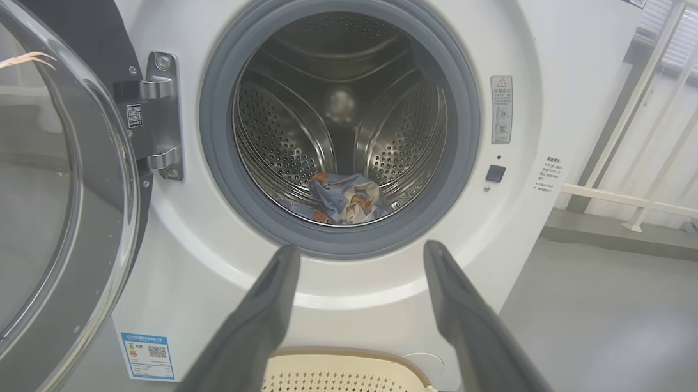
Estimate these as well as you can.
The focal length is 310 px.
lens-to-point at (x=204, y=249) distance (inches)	15.9
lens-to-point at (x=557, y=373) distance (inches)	24.9
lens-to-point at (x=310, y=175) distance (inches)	23.7
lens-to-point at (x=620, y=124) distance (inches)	42.4
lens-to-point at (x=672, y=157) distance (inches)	43.5
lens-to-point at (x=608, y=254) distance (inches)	45.8
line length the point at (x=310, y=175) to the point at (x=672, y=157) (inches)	57.2
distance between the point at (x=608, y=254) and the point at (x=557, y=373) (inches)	32.1
